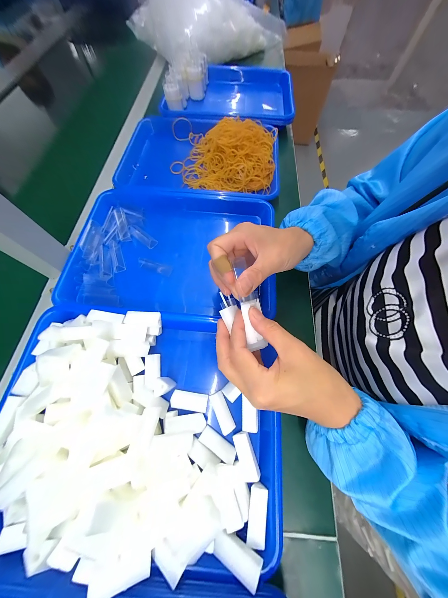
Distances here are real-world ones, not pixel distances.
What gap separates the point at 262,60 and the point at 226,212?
2.581 ft

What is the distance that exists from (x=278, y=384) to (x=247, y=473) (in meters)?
0.137

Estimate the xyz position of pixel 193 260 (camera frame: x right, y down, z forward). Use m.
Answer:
(-0.054, -0.069, 0.333)

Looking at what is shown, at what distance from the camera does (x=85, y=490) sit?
165 millimetres

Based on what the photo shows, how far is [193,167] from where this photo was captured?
1.366ft

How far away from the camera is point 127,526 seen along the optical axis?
0.156 m

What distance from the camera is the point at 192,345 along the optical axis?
279mm

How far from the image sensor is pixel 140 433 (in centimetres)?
19.4

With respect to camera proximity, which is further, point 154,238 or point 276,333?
point 154,238

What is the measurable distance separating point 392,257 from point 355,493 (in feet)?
0.718

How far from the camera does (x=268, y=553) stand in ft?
0.591

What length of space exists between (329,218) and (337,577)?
40.4cm

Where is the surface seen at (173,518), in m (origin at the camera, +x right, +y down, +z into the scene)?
(-0.046, 0.201, 0.174)

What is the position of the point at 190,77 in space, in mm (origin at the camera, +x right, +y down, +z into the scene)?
(-85, -557, 476)

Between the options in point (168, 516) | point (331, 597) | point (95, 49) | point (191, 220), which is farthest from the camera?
point (95, 49)

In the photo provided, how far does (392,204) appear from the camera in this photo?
218 mm

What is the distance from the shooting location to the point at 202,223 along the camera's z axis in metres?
0.367

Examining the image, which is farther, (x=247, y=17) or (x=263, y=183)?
(x=247, y=17)

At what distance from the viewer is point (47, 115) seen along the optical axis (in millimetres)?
1511

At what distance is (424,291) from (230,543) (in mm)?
295

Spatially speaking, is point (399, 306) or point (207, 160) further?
point (207, 160)

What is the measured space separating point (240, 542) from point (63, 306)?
0.346 m

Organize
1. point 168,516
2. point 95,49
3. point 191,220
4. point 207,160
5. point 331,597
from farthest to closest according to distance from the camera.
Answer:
1. point 95,49
2. point 207,160
3. point 191,220
4. point 331,597
5. point 168,516
